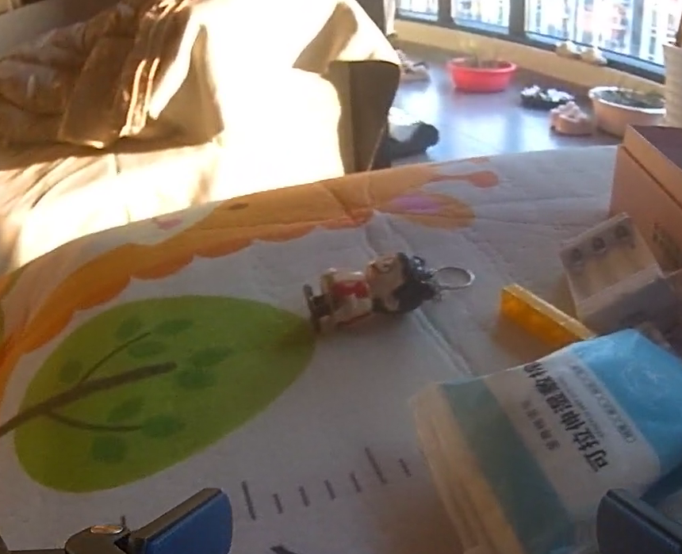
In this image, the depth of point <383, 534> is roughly 8 inches.
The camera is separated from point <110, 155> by 34 inches.
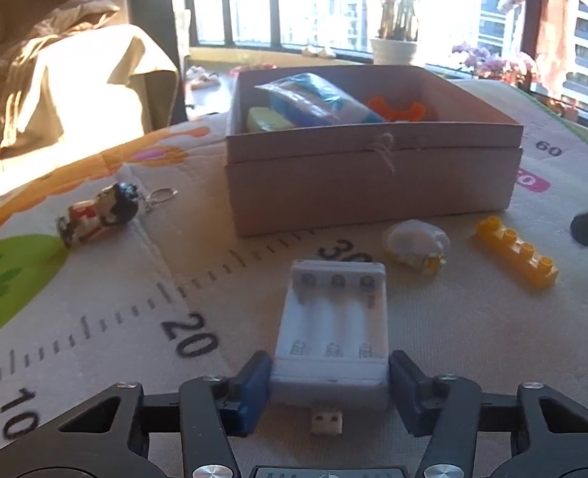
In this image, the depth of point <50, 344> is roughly 7 inches.
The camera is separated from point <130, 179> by 13 inches.
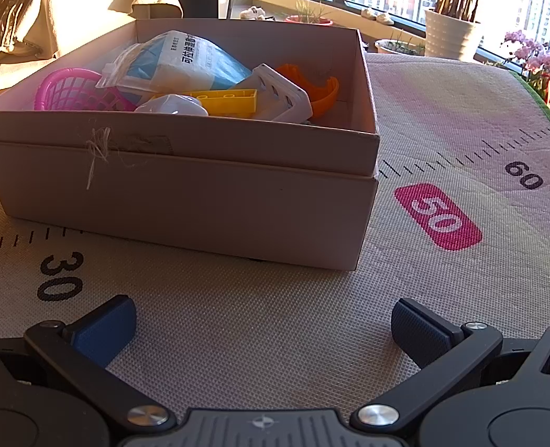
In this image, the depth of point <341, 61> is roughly 11 inches.
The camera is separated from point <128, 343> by 5 inches.
